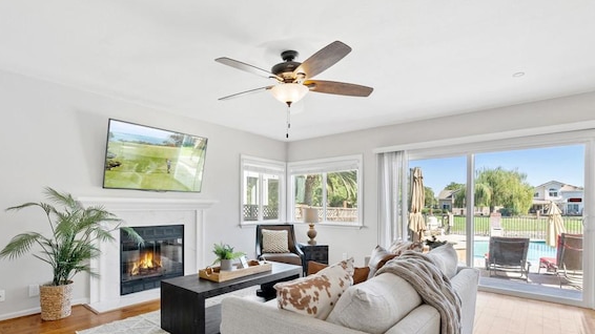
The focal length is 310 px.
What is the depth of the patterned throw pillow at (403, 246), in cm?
272.1
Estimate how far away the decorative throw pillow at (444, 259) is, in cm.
254.1
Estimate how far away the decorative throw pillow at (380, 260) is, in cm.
243.2
